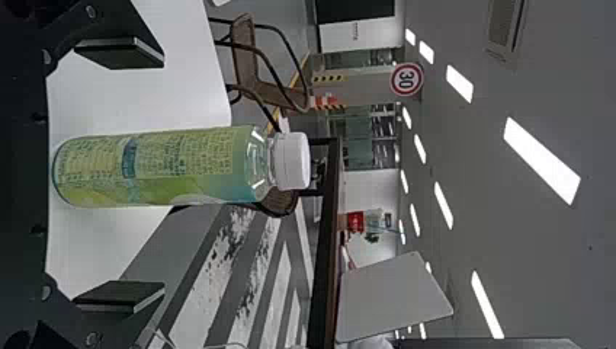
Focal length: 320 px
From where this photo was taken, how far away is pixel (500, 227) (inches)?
approximately 148 in
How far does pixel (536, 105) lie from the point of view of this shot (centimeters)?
approximately 288 cm
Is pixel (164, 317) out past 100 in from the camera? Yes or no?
no
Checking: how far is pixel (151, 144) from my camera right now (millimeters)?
approximately 212 mm
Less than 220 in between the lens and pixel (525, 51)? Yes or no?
yes
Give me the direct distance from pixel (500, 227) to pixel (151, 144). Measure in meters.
approximately 4.31 m
